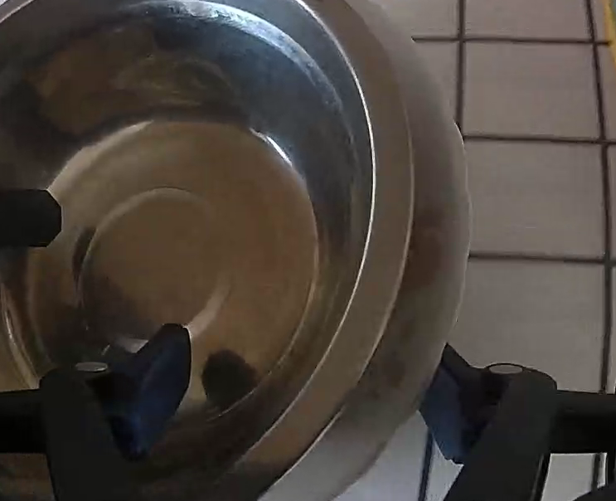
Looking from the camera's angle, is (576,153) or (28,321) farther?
(576,153)

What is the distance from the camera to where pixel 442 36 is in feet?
0.68

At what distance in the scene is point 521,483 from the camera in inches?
2.51

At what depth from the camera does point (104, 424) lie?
76 millimetres

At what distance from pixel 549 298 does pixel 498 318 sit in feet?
0.05

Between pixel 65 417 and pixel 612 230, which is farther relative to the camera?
pixel 612 230

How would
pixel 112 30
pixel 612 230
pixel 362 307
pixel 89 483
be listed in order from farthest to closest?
pixel 612 230 > pixel 112 30 > pixel 362 307 > pixel 89 483

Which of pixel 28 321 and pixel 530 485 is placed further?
pixel 28 321

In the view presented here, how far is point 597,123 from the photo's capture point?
0.602 feet

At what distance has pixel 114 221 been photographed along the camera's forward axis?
0.16 meters

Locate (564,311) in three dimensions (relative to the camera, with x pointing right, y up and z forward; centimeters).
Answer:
(7.4, -1.9, 16.9)

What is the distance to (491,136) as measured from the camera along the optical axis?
0.19 meters

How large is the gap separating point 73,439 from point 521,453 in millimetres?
56

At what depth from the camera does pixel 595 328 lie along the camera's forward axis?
16.5 cm

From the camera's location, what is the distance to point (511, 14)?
0.668 ft

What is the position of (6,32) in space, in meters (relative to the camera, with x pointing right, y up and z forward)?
(-0.085, 0.060, 0.151)

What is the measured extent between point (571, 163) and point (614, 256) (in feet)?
0.11

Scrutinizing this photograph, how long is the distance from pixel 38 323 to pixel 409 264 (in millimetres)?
112

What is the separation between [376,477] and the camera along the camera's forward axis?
0.17 m

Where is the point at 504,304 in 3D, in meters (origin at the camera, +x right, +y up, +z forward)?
(0.057, -0.016, 0.174)

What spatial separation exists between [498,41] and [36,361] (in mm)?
182

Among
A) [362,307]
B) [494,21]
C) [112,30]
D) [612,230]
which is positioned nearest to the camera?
[362,307]

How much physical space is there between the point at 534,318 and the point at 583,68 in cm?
8.8
